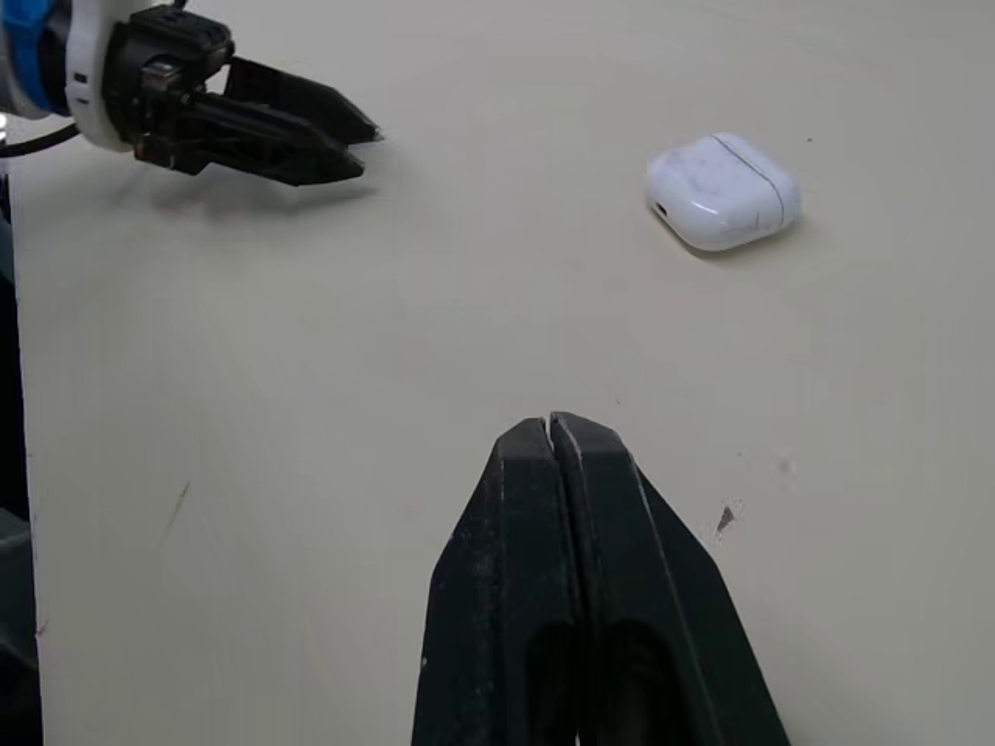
### Width of the case at pixel (723, 190) greater than 2.6 cm? True or false?
True

### Tell me how far into the scene the case at pixel (723, 190) sits, measured from the camera.
22.6 cm

